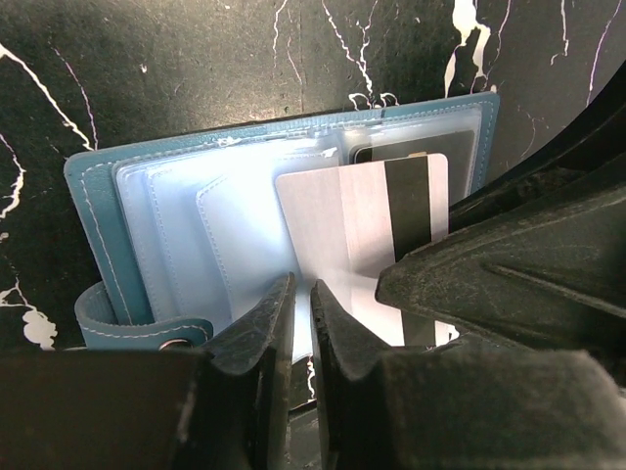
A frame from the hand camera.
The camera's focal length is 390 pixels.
Operator: Sweeping your eyes across from the left edge, would the soft card holder at pixel (93, 211) be seen before or after the midpoint?
Robot: before
Operator: If you ran np.flipud on the photo, which side would the soft card holder at pixel (93, 211) appear on, left or right?
Robot: left
